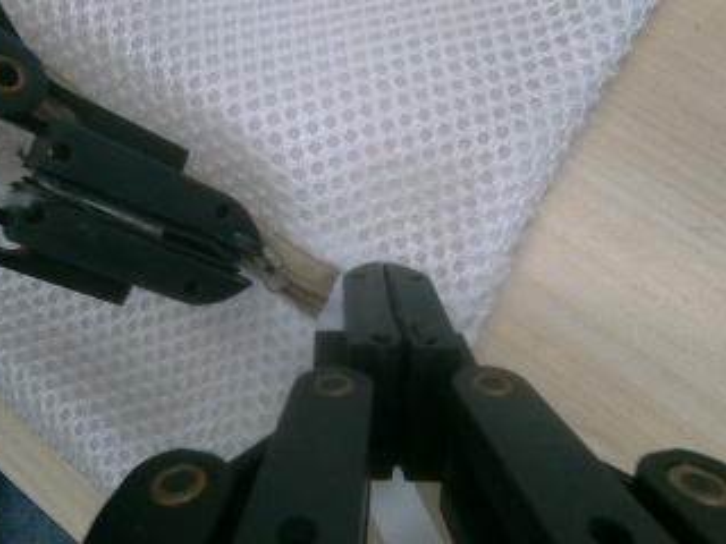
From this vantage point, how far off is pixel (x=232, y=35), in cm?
Depth: 11.9 centimeters.
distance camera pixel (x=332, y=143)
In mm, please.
Roughly 113 millimeters.
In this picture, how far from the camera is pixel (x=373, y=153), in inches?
I'd say 4.4 inches.
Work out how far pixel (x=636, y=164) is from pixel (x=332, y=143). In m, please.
About 0.068 meters apart.
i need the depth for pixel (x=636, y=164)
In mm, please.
I'd say 112 millimeters.
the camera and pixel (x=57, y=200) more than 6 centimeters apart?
Yes.
